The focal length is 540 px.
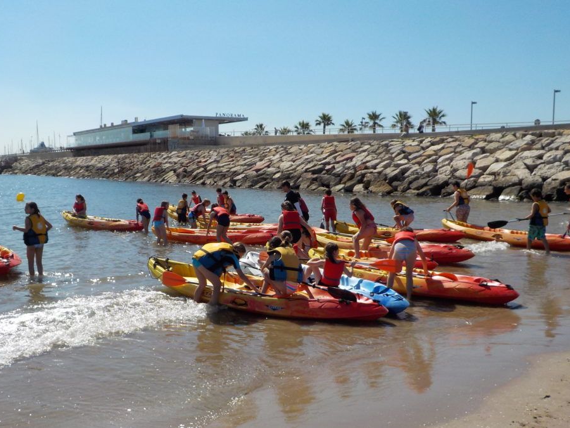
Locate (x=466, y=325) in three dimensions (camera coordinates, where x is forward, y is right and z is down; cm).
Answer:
(822, 274, 169)

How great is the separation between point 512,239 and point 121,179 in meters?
54.3

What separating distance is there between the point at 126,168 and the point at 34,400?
62.4 m

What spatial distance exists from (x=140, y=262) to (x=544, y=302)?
923cm

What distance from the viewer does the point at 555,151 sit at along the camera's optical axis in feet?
102

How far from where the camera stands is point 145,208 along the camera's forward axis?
18.4 meters

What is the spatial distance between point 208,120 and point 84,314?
204 ft

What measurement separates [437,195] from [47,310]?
26756 mm

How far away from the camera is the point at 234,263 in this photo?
28.5ft

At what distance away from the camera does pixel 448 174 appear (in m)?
32.9

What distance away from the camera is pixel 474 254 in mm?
13802

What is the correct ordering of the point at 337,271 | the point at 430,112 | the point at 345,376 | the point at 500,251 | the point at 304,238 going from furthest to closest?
the point at 430,112 > the point at 500,251 > the point at 304,238 > the point at 337,271 > the point at 345,376

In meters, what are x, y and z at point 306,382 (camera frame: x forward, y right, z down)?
(6.05, 0.24, 1.90)

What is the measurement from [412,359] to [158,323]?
3933 mm

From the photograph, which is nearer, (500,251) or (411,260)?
(411,260)

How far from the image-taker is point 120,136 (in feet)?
251

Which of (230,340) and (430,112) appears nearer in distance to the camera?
(230,340)

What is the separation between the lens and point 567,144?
3198cm

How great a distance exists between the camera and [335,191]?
3710cm

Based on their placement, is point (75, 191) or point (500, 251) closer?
point (500, 251)

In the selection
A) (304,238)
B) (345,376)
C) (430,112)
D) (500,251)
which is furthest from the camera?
(430,112)

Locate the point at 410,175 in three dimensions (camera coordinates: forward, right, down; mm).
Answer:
(34801, 8079, -2487)

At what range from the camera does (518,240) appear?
49.7ft
